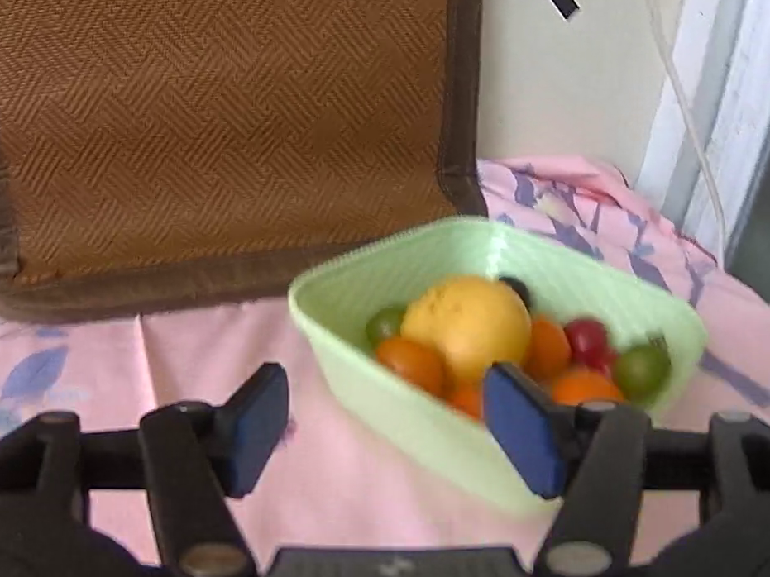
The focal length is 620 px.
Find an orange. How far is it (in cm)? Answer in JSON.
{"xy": [404, 356], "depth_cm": 25.7}
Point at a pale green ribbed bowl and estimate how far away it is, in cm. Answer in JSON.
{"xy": [331, 300], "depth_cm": 31.0}
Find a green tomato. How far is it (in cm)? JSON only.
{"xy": [386, 319], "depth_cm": 32.2}
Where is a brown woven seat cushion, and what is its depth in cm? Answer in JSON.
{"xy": [207, 6], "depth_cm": 36.7}
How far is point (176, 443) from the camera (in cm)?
8.6
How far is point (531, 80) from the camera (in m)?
0.525
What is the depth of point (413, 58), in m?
0.436
